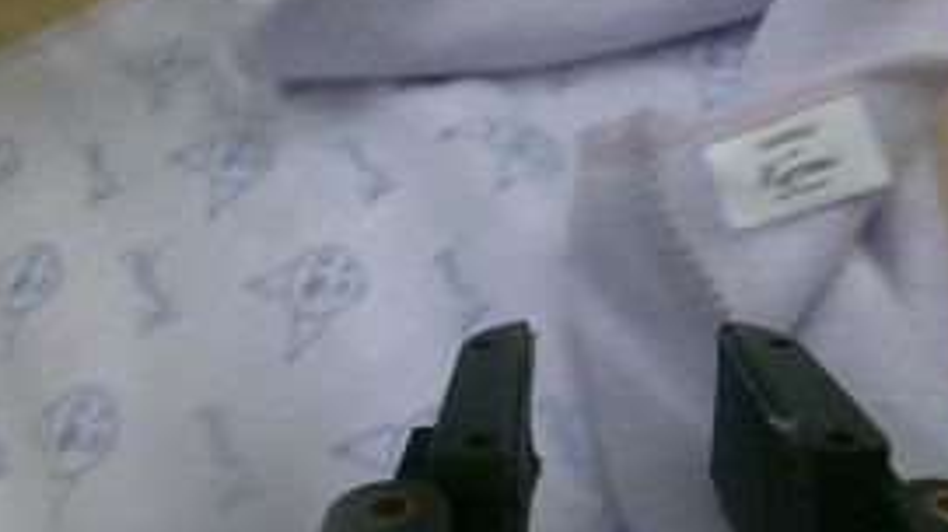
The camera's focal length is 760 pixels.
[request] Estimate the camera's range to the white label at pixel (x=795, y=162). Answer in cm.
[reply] 14 cm, roughly.
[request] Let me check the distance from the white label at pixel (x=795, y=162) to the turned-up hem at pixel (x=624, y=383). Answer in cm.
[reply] Looks like 5 cm.
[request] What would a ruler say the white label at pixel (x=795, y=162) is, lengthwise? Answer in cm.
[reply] I'd say 3 cm.
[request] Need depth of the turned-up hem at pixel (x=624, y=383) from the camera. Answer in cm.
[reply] The camera is 13 cm from the turned-up hem at pixel (x=624, y=383).
